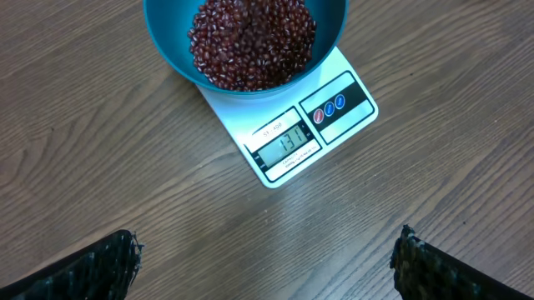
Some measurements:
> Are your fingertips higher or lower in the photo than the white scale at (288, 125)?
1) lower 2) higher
1
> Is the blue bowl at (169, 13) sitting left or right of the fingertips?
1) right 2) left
2
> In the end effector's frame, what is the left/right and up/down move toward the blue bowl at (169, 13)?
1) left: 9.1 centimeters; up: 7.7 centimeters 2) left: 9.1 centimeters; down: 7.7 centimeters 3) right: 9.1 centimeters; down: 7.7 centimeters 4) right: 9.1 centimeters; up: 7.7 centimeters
1
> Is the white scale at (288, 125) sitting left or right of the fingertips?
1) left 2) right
2
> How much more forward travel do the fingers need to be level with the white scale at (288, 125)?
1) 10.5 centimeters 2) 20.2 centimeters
2
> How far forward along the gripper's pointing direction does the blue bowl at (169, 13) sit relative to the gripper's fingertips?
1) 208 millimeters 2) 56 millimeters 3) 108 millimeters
1
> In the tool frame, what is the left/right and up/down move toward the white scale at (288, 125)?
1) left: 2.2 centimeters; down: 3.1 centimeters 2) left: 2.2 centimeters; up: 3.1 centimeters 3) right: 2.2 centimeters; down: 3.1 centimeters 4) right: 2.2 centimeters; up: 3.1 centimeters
3
